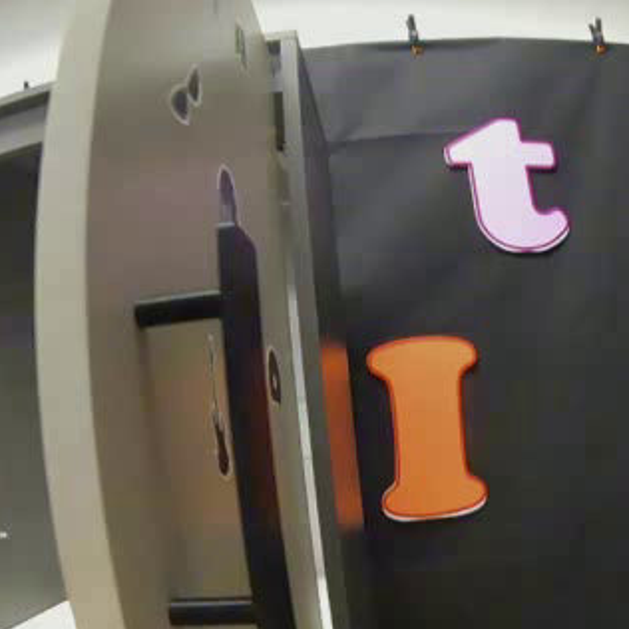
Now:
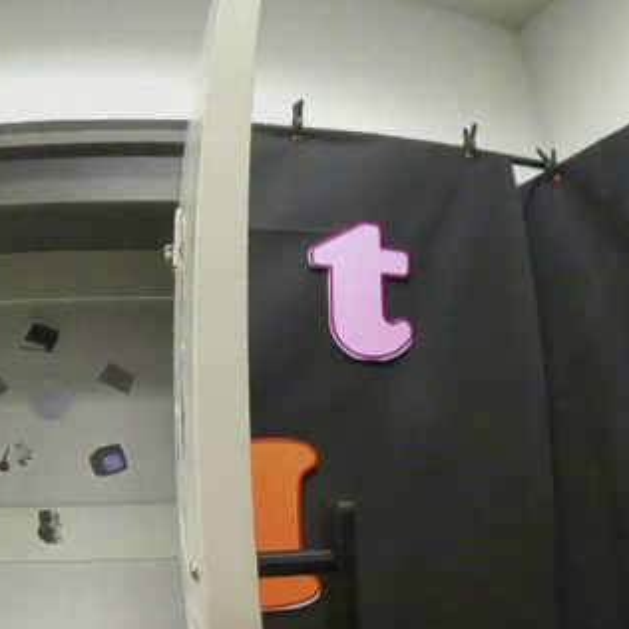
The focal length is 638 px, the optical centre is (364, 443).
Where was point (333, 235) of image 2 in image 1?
[468, 134]
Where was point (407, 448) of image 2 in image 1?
[575, 342]
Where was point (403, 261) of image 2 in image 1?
[547, 153]
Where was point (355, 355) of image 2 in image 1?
[508, 247]
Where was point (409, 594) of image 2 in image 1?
[586, 501]
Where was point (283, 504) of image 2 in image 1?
[443, 403]
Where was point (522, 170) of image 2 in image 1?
out of view
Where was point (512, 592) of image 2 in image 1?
out of view
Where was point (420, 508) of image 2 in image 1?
[595, 406]
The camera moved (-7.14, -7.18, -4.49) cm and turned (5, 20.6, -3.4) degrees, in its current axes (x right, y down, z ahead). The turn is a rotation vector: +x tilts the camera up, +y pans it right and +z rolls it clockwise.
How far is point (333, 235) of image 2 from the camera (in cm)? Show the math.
In image 1: (468, 134)
Lens distortion: too large to triangulate
Depth by eye ≈ 81.0 cm
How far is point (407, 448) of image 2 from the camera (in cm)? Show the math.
In image 1: (575, 342)
Lens distortion: too large to triangulate
Depth by eye ≈ 82.5 cm
